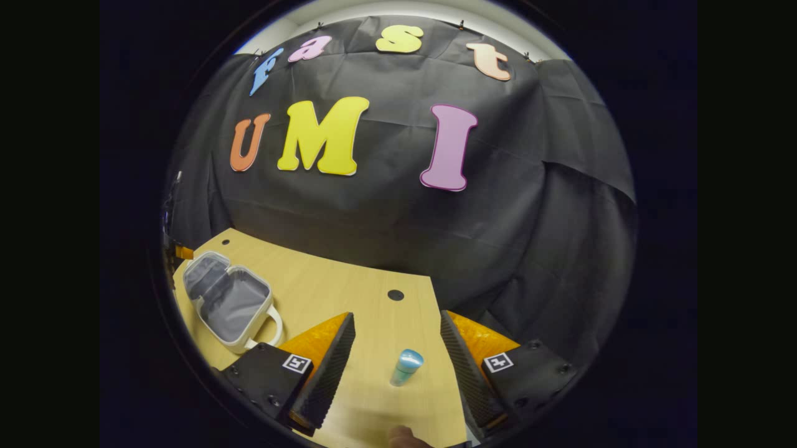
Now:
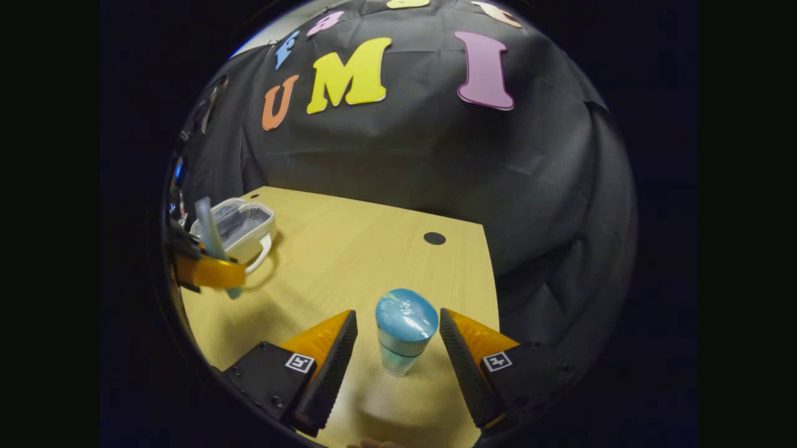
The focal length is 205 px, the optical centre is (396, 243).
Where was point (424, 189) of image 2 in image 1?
[383, 251]
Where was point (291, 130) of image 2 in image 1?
[260, 181]
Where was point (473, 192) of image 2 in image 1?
[423, 254]
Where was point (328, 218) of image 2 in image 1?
[305, 279]
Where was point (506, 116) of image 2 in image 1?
[457, 194]
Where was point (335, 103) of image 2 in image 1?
[306, 166]
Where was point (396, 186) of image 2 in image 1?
[359, 248]
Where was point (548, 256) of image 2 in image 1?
[485, 294]
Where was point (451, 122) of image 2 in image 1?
[412, 197]
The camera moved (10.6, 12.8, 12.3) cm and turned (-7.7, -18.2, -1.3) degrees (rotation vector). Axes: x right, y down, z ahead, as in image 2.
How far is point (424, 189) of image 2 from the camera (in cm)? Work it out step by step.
Match in image 1: (383, 251)
Lens distortion: too large to triangulate
Depth by eye ≈ 62.4 cm
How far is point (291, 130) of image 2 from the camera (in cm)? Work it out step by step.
Match in image 1: (260, 181)
Lens distortion: too large to triangulate
Depth by eye ≈ 62.6 cm
